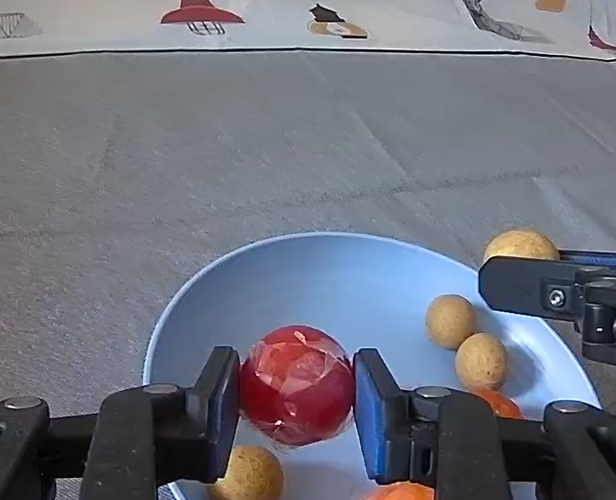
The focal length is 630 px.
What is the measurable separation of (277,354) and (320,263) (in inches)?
6.89

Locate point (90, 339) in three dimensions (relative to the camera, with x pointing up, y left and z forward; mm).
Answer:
(-41, 96, 269)

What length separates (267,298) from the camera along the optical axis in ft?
0.981

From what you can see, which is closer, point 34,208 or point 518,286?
point 518,286

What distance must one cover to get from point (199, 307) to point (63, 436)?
0.178 m

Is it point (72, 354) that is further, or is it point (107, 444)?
point (72, 354)

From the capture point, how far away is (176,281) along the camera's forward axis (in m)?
0.311

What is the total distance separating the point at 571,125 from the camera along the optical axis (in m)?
0.575

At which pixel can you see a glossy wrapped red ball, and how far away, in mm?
(297,385), 138 mm

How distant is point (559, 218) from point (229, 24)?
344 millimetres

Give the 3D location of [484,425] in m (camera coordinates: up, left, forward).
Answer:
(-0.027, -0.027, 0.092)

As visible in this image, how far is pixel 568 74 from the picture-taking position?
2.292ft

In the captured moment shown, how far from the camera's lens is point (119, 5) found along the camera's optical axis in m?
0.534

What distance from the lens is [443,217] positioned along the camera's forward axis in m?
0.407

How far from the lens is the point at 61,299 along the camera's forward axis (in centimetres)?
28.3

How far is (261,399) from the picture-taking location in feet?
0.457

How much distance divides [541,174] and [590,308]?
1.181 feet
